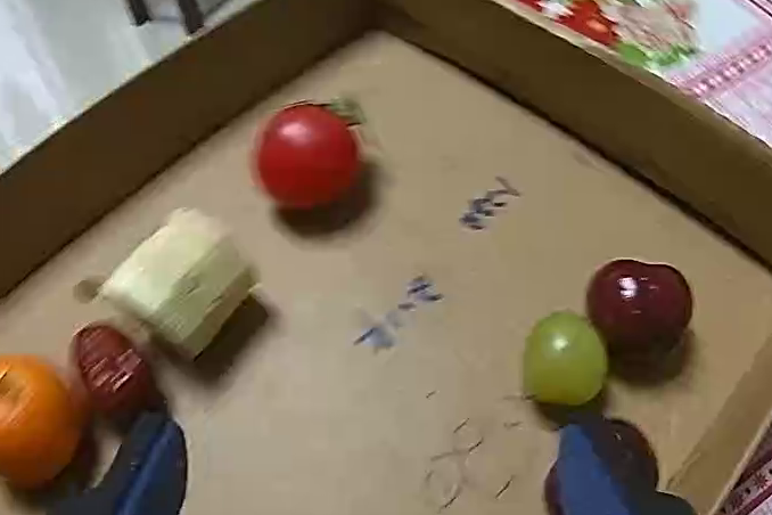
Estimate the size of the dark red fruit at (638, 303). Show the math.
True span ≈ 2.3 cm
Endpoints: (638, 261), (638, 350)
Span in pixels = 350 - 261 = 89 px
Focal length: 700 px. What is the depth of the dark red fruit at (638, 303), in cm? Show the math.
Depth = focal length * true span / span in pixels = 700 * 2.3 / 89 = 18.1 cm
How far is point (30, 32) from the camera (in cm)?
194.7
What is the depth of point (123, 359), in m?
0.18
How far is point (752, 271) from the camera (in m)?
0.19
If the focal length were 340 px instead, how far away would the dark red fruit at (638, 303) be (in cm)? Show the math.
Depth = focal length * true span / span in pixels = 340 * 2.3 / 89 = 8.8 cm
